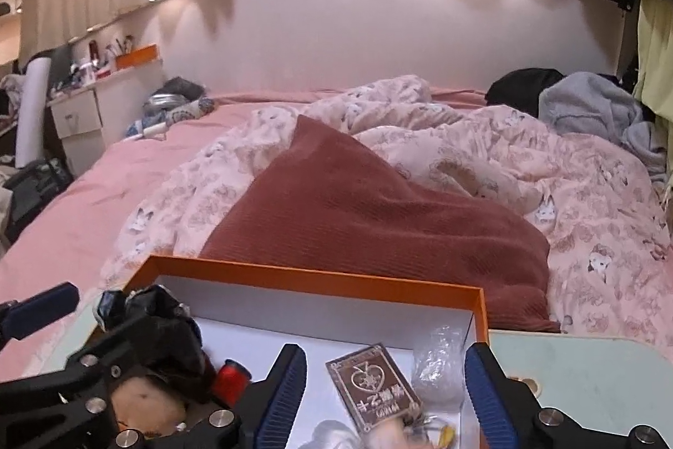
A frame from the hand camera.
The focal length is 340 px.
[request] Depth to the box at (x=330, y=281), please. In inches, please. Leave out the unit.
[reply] 8.0
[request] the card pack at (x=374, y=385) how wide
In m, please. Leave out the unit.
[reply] 0.038
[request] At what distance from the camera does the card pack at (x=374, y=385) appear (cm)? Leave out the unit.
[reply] 19.3
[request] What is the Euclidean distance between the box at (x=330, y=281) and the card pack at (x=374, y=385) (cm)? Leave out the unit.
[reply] 6.7
